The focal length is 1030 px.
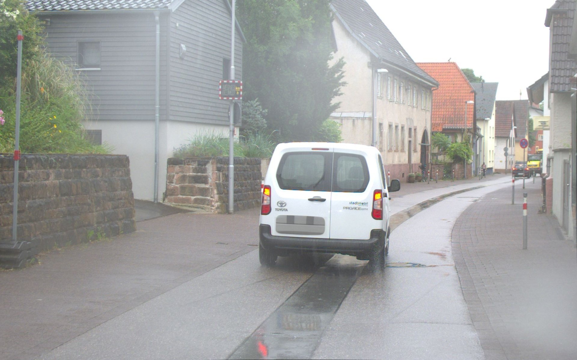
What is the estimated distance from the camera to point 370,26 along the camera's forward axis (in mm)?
61314

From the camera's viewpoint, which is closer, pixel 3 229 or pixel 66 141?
pixel 3 229

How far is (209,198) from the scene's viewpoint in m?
26.2

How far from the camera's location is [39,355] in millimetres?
7995

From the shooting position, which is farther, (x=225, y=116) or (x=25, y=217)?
(x=225, y=116)

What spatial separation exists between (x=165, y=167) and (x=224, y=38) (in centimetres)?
541

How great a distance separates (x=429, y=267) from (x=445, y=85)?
6158 centimetres

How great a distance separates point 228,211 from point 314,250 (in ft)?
40.4

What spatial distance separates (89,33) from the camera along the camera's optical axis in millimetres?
26974

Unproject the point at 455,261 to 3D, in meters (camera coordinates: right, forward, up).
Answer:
(2.76, 16.86, -1.38)

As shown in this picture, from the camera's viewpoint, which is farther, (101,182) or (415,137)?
(415,137)

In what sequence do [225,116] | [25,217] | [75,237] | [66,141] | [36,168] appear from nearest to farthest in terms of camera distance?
[25,217]
[36,168]
[75,237]
[66,141]
[225,116]

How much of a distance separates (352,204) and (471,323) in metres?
3.99

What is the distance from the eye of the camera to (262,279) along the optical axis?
13696 mm

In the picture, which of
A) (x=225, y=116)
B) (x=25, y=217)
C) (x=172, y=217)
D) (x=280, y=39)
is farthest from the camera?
(x=280, y=39)

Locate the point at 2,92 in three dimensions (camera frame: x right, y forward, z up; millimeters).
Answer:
(-4812, 17424, 1419)

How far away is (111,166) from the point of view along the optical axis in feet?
58.8

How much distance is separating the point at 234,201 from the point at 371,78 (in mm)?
30734

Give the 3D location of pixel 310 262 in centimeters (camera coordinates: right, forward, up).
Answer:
(32, 1373, -114)

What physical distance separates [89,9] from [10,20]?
11771 mm

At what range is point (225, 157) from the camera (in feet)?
86.1

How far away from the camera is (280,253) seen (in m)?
13.8

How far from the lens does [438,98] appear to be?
75058 mm
